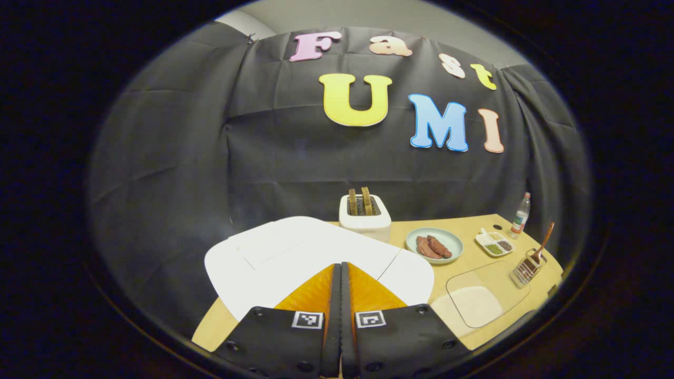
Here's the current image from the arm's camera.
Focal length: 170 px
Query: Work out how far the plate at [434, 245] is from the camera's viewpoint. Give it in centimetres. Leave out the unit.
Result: 45.4
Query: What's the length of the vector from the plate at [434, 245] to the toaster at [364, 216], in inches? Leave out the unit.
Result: 11.2
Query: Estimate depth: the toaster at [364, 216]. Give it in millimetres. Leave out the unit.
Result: 398
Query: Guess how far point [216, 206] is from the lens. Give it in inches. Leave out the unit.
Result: 28.4
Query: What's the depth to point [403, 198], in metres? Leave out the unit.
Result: 0.765
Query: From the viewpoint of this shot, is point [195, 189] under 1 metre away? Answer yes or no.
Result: Yes.
